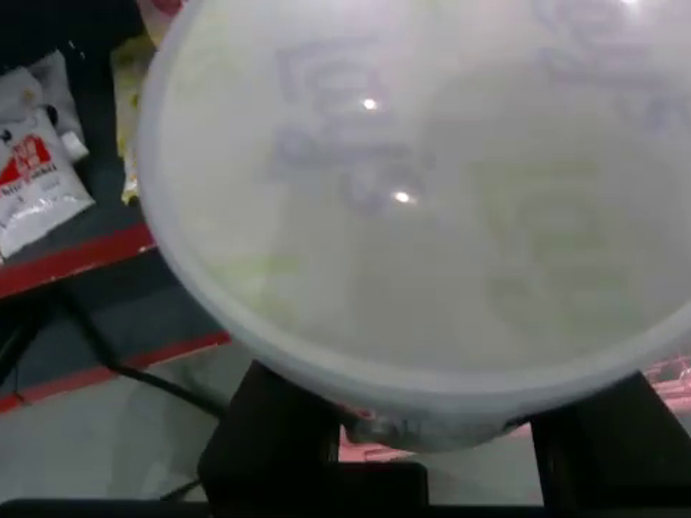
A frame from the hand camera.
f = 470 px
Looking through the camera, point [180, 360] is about 1.099 metres away.
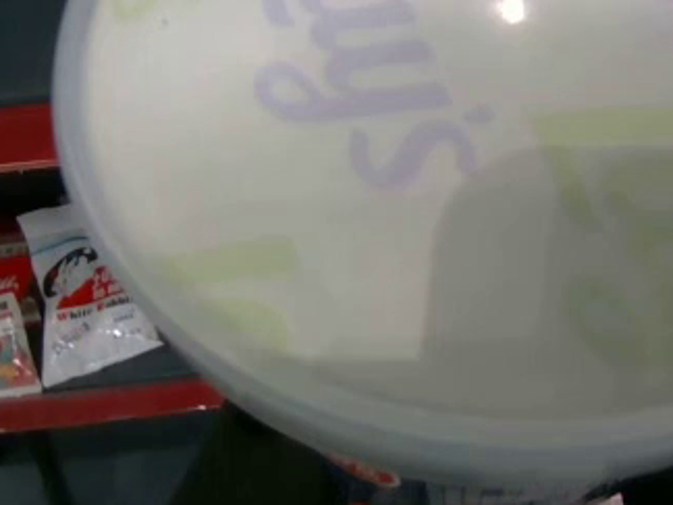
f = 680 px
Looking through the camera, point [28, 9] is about 0.508 metres away.
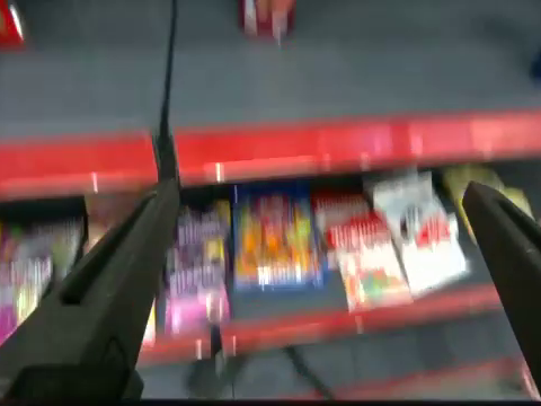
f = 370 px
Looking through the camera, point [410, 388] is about 0.957 metres away.
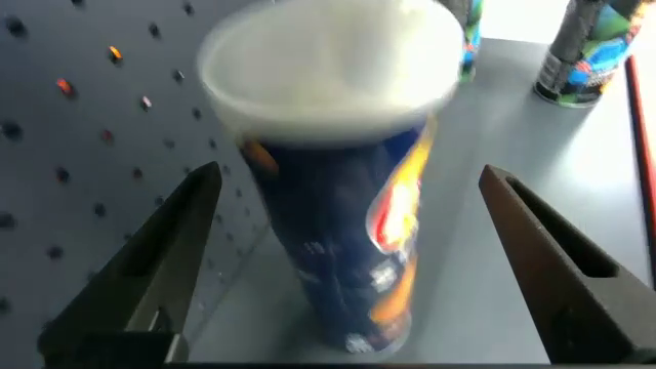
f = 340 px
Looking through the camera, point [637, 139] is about 0.315 metres away.
